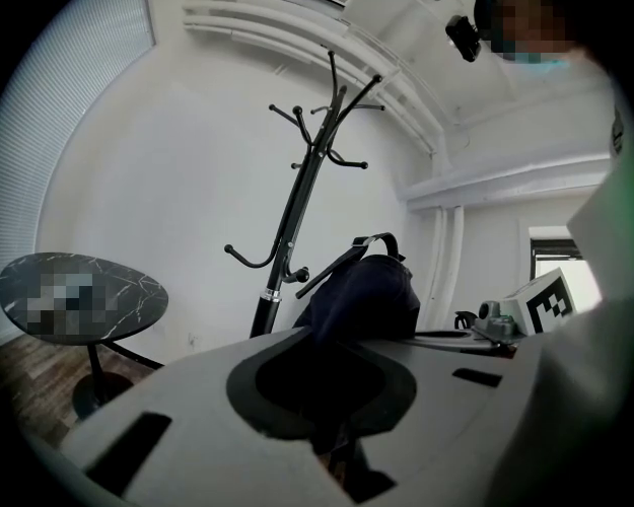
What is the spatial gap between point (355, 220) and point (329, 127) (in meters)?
0.912

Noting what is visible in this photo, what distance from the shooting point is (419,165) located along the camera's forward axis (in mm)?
1664

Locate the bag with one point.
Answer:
[367, 291]

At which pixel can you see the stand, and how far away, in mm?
(300,207), 346 mm

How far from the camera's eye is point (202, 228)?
77.2 centimetres

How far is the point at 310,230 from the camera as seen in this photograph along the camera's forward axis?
1.055 m

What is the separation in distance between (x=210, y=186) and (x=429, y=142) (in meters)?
2.263

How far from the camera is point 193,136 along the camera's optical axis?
27.47 inches

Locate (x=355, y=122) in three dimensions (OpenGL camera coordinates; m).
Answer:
(0.388, 1.309, -1.221)

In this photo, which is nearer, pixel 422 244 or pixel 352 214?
pixel 352 214

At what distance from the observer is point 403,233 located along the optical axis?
4.893ft

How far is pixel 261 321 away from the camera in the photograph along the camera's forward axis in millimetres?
320

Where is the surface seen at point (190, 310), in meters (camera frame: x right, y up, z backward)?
(-0.768, -0.351, -0.739)

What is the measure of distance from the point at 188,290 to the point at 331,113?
1.102 meters

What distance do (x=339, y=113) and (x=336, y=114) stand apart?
31 millimetres

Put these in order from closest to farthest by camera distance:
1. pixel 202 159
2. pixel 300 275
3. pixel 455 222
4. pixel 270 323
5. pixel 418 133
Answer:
pixel 300 275 < pixel 270 323 < pixel 202 159 < pixel 455 222 < pixel 418 133

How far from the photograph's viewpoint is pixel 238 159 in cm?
84.1

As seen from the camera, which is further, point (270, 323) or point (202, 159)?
point (202, 159)

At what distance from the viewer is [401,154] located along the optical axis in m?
1.496
